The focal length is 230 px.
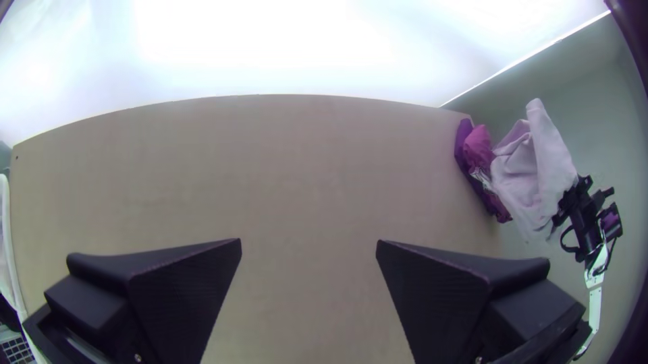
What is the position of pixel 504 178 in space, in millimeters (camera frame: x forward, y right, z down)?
(445, 511, -21)

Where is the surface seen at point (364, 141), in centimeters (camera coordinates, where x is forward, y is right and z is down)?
(39.8, 10.0, -7.9)

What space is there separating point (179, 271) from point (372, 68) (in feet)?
2.443

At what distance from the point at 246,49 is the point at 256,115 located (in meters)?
0.271

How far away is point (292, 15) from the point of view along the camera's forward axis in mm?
404

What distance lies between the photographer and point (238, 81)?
57.7 centimetres

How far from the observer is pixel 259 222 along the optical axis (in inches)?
11.65

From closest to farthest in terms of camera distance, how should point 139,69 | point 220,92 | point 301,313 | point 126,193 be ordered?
point 126,193 < point 301,313 < point 139,69 < point 220,92

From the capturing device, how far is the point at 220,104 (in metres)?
0.309

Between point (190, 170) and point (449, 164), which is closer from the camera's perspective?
point (190, 170)

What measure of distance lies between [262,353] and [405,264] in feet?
0.913

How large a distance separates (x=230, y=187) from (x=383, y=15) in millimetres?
528

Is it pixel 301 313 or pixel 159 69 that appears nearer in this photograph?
pixel 301 313

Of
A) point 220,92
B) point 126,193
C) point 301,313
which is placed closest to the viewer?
point 126,193

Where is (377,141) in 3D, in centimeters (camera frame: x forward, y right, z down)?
(41.3, 12.9, -8.4)

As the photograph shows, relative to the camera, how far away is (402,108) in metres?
0.473

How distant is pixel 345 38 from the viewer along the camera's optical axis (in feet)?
1.651

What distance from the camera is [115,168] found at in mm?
230

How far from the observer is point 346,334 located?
305 millimetres

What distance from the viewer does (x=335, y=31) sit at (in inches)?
18.65

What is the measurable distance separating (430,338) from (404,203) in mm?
374

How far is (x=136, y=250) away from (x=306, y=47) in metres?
0.560

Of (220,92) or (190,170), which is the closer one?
(190,170)
